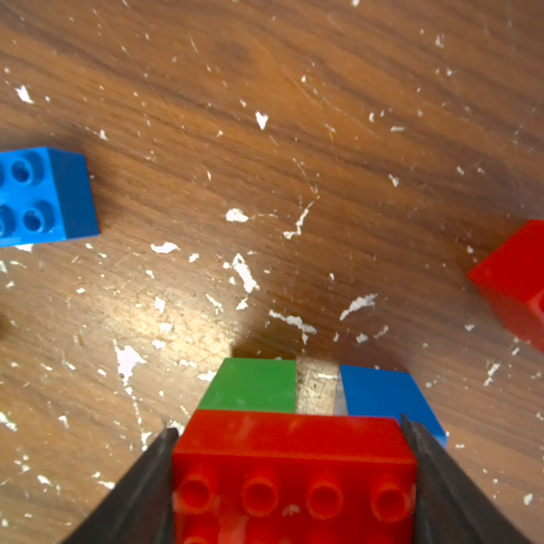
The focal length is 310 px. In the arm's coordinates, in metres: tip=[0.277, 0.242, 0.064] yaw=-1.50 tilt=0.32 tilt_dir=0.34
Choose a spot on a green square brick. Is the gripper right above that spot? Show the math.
Green square brick: pixel (254, 385)
Spot straight below the gripper: (283, 446)
Error right in the image ~ -0.012 m
Error up in the image ~ 0.009 m
Image right, in the arm's axes = (cos(yaw), sin(yaw)) = (cos(-1.50), sin(-1.50)) = (0.071, -0.997)
Image up, in the arm's axes = (-sin(yaw), cos(yaw)) = (0.997, 0.071)
Move = error right * image right + error up * image up = -0.012 * (0.071, -0.997) + 0.009 * (0.997, 0.071) = (0.008, 0.013) m
New position = tip + move = (0.277, 0.242) + (0.008, 0.013) = (0.285, 0.255) m
Length of the move = sqrt(0.008**2 + 0.013**2) = 0.015 m
Lined up (within 0.02 m)? 0.015 < 0.02, so yes
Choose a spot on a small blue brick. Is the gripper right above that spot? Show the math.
Small blue brick: pixel (10, 199)
Spot straight below the gripper: (283, 446)
Error right in the image ~ -0.104 m
Error up in the image ~ 0.071 m
Image right, in the arm's axes = (cos(yaw), sin(yaw)) = (cos(-1.50), sin(-1.50)) = (0.071, -0.997)
Image up, in the arm's axes = (-sin(yaw), cos(yaw)) = (0.997, 0.071)
Move = error right * image right + error up * image up = -0.104 * (0.071, -0.997) + 0.071 * (0.997, 0.071) = (0.063, 0.109) m
New position = tip + move = (0.277, 0.242) + (0.063, 0.109) = (0.340, 0.351) m
Length of the move = sqrt(0.063**2 + 0.109**2) = 0.126 m
Lined up (within 0.02 m)? 0.126 >= 0.02, so no
